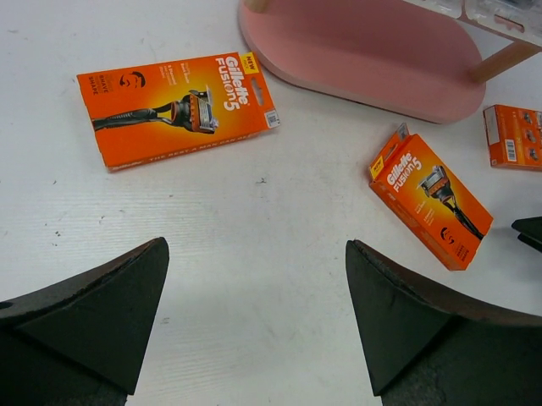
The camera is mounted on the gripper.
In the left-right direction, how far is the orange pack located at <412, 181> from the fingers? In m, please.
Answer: right by 0.194m
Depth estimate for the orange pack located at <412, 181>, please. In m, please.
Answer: 0.445m
